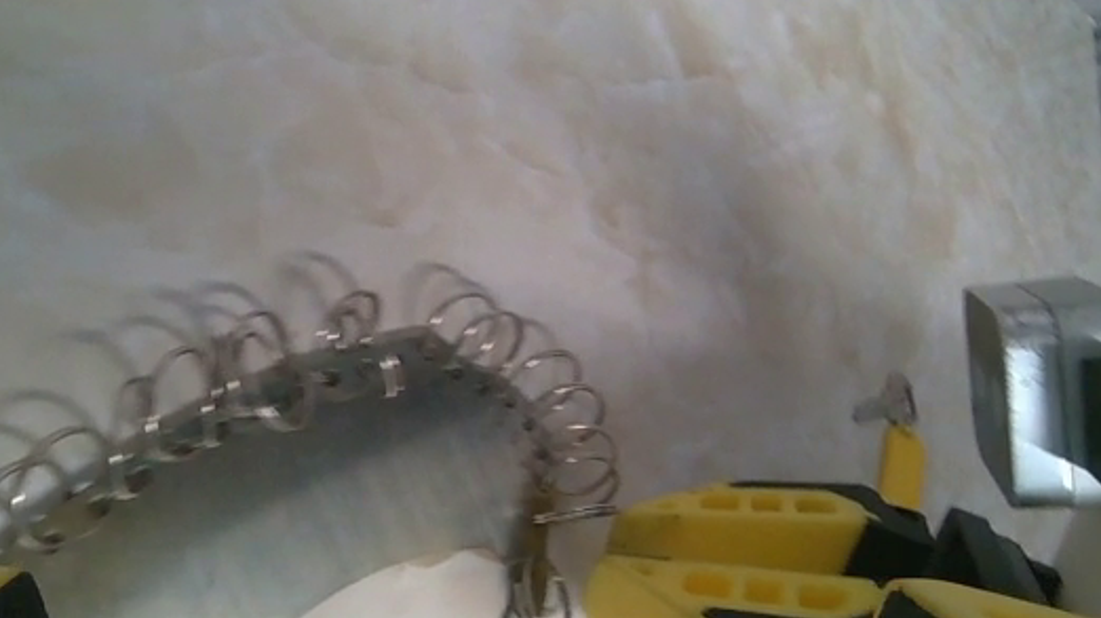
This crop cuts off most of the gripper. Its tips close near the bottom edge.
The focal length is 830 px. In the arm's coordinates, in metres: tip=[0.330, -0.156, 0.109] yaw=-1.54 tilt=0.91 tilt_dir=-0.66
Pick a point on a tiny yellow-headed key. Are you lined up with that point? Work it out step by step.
Tiny yellow-headed key: pixel (901, 465)
Where the gripper would land if lowered straight down: (153, 555)
Error right in the picture ~ 0.315 m
Error up in the picture ~ 0.022 m
Picture right, in the arm's axes = (cos(yaw), sin(yaw)) = (cos(-1.54), sin(-1.54)) = (0.031, -1.000)
Picture up, in the arm's axes = (-sin(yaw), cos(yaw)) = (1.000, 0.031)
Move = error right * picture right + error up * picture up = 0.315 * (0.031, -1.000) + 0.022 * (1.000, 0.031) = (0.032, -0.314) m
Target = tip + move = (0.330, -0.156) + (0.032, -0.314) = (0.362, -0.470) m
Distance to move = sqrt(0.032**2 + (-0.314)**2) = 0.316 m
Lined up (within 0.02 m)? 0.316 >= 0.02, so no
